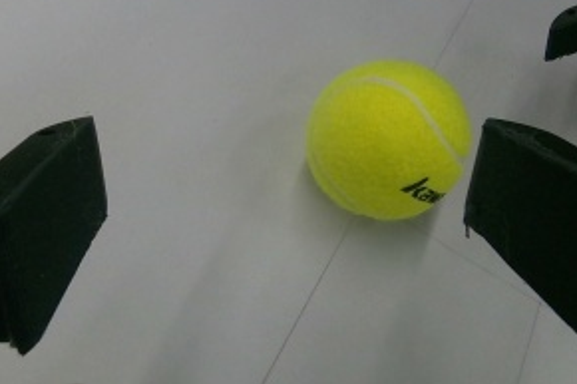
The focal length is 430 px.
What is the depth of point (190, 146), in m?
0.208
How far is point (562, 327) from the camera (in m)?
0.192
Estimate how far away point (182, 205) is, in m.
0.194
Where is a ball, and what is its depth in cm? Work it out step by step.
Location: (388, 138)
Edges: (307, 140), (470, 140)
Span in the image = 470 - 307 = 163 px
Physical span ≈ 6.2 cm
Depth = focal length * physical span / span in the image = 430 * 6.2 / 163 = 16.4 cm
